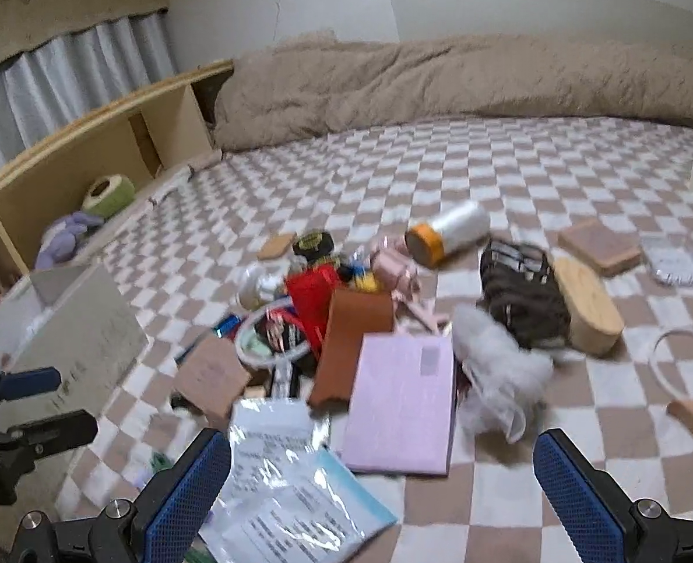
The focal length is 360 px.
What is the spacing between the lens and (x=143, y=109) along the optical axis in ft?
3.265

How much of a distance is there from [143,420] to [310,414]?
0.573 ft

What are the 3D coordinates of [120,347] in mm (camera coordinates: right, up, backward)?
(-251, -62, -336)

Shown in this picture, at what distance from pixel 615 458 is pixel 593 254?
0.203 meters

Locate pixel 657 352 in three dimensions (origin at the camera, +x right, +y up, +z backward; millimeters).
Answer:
(223, -43, -184)

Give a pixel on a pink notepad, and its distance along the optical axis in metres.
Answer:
[401, 400], 0.209 metres

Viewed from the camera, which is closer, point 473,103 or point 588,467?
point 588,467

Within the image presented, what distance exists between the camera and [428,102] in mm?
795

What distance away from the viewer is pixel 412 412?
201mm

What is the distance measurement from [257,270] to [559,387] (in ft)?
0.947

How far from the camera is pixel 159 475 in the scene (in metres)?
0.077

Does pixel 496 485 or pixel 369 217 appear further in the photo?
pixel 369 217

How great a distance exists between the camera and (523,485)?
0.152 metres

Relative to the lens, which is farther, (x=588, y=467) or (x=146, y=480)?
(x=146, y=480)

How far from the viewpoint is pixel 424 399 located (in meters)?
0.205

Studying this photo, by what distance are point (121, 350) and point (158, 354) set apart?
44mm

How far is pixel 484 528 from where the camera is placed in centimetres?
14.1

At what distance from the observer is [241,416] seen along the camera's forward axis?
22.3 centimetres
